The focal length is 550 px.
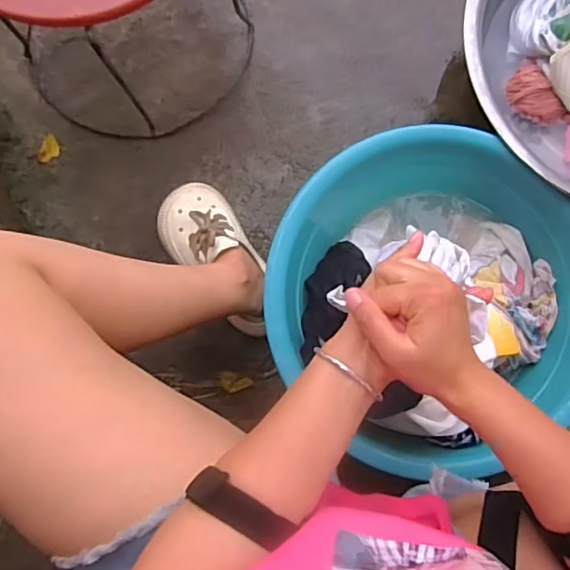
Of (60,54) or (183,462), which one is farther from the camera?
(60,54)

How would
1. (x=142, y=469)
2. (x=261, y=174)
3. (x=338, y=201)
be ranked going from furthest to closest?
(x=261, y=174) > (x=338, y=201) > (x=142, y=469)

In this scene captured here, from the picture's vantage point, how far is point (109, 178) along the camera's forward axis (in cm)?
90.9

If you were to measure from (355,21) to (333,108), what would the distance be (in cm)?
16.2

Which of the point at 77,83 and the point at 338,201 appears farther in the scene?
the point at 77,83

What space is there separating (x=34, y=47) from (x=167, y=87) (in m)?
0.215

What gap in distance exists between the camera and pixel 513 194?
2.407ft

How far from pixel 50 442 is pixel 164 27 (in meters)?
0.727

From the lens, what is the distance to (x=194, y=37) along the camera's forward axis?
3.062 feet

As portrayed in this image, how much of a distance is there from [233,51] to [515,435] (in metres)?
0.774

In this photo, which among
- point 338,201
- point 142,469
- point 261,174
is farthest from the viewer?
point 261,174

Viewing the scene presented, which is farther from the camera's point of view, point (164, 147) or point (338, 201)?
point (164, 147)

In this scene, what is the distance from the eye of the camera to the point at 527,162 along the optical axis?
2.241 ft

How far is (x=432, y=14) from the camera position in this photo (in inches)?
34.77

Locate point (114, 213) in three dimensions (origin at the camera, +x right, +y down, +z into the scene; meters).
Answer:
(-0.251, -0.115, 0.906)

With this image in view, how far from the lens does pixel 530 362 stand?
29.43 inches

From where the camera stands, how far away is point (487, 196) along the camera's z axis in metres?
0.764

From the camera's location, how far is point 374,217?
833 mm

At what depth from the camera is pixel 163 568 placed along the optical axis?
0.381m

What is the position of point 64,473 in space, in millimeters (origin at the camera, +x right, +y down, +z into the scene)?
(-153, 134, 451)

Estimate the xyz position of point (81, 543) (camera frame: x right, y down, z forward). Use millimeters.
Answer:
(-140, 183, 450)

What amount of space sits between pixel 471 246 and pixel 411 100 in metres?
0.269

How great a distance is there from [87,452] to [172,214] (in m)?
0.456
